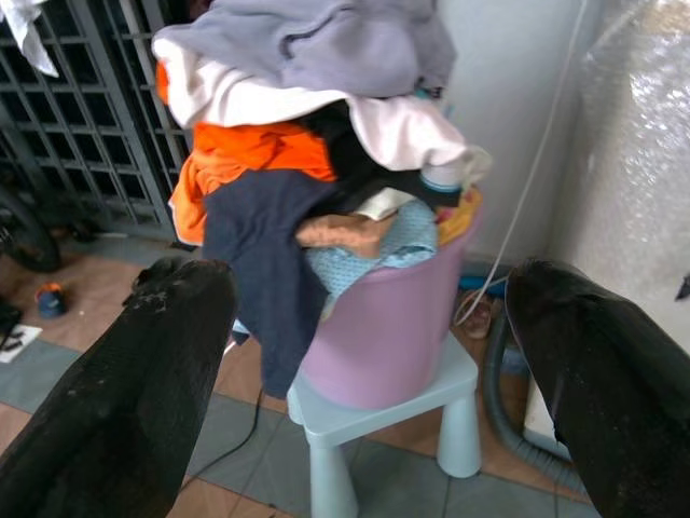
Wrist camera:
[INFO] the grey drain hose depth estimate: 933 mm
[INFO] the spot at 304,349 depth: 428 mm
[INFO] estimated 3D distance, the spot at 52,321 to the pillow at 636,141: pillow not found
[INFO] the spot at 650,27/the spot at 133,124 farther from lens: the spot at 133,124
